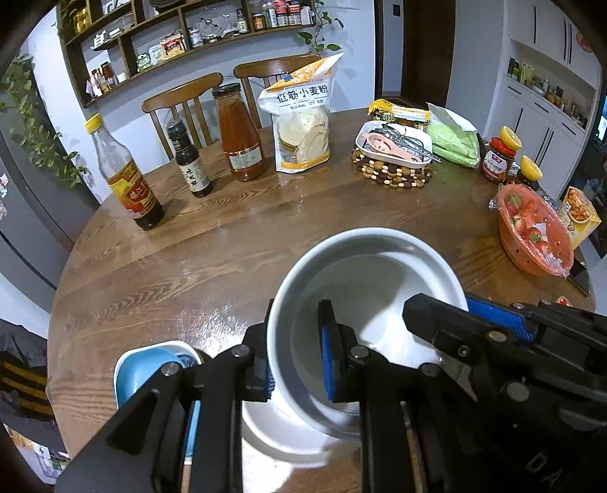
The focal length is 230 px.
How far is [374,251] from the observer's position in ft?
0.342

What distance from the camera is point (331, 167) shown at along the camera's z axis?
1.423 feet

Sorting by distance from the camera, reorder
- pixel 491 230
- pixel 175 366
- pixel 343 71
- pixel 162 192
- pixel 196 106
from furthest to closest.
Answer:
pixel 343 71 > pixel 196 106 > pixel 162 192 > pixel 491 230 > pixel 175 366

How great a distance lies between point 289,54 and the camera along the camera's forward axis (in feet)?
3.282

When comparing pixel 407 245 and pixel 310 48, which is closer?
pixel 407 245

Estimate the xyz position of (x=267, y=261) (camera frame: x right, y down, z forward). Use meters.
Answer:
(-0.050, 0.019, 0.314)

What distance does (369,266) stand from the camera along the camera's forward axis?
0.366 feet

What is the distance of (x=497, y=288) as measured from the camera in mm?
248

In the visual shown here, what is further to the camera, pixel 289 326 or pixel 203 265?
pixel 203 265

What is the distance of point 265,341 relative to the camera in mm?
86

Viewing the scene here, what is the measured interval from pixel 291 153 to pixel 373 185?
15.8 centimetres

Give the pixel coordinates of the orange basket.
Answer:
(531, 243)

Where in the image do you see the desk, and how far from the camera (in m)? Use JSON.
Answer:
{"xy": [235, 262], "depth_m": 0.319}

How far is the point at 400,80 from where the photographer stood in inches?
104.31

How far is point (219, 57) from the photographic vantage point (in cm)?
88.8

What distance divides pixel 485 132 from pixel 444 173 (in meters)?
2.422

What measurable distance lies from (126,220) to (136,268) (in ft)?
0.559

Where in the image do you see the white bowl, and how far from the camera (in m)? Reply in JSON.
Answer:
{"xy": [364, 273], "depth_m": 0.115}

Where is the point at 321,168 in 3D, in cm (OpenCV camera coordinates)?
(3.3, -15.3, 43.3)

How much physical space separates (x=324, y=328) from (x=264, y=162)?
403 millimetres
